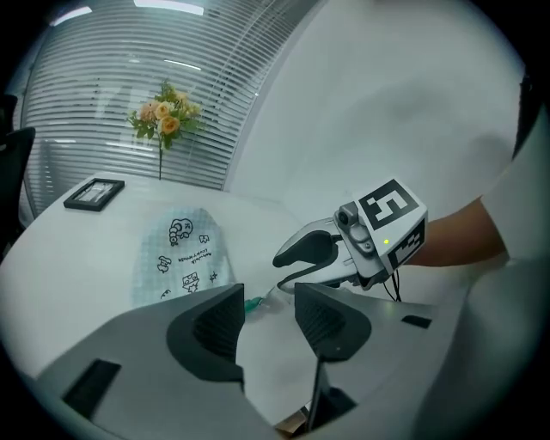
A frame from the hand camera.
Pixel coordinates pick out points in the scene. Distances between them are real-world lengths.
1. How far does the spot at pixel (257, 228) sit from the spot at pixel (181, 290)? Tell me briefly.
approx 26.4 cm
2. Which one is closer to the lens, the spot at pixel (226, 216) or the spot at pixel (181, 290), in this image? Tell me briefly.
The spot at pixel (181, 290) is closer.
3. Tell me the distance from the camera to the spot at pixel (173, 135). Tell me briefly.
The spot at pixel (173, 135) sits about 25.2 cm away.
